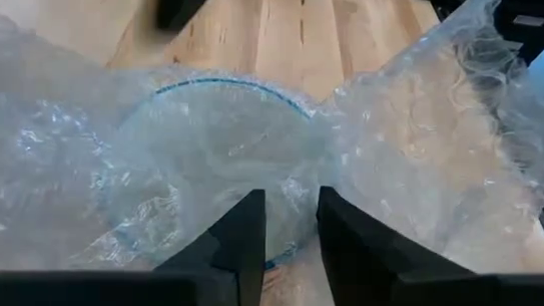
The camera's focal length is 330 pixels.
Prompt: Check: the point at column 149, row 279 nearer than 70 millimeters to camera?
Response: Yes

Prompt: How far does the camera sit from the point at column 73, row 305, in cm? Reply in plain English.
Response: From the viewpoint of this photo, the point at column 73, row 305 is 3.4 centimeters away.

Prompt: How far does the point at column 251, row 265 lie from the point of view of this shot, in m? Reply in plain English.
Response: The z-distance from the camera to the point at column 251, row 265 is 0.074 meters.

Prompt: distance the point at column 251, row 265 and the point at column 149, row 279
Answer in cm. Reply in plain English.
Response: Straight-line distance, the point at column 251, row 265 to the point at column 149, row 279: 4.3 centimeters.

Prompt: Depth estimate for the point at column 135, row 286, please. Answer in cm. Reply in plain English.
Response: The camera sees the point at column 135, row 286 at a depth of 3.4 centimeters.

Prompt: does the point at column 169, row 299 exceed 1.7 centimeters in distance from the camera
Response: Yes

